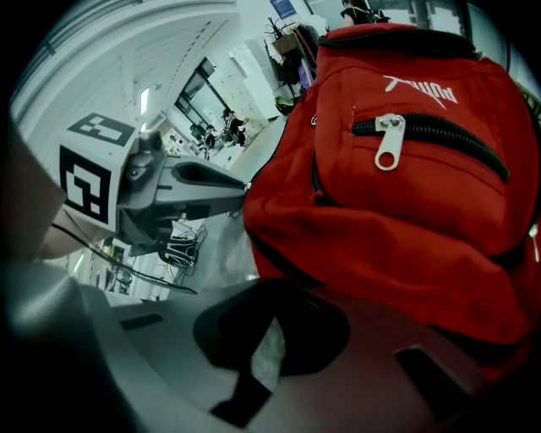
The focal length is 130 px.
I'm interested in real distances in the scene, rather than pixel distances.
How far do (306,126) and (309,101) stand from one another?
0.180ft

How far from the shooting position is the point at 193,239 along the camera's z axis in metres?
1.426

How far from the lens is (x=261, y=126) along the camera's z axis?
2.666 m

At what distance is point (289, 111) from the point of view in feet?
6.772

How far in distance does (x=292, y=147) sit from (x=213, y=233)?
144.2 cm

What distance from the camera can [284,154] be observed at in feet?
0.499

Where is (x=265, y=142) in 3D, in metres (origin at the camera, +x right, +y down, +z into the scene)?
(-0.179, -1.265, 2.023)

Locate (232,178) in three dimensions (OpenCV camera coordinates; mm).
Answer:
(-55, -47, 155)

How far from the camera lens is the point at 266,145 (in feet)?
6.290

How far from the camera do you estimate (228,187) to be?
0.137m

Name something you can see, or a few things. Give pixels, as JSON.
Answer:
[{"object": "red fabric", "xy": [406, 212]}]

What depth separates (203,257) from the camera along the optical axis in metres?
1.239

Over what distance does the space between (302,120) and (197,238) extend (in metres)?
1.708

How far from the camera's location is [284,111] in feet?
6.838
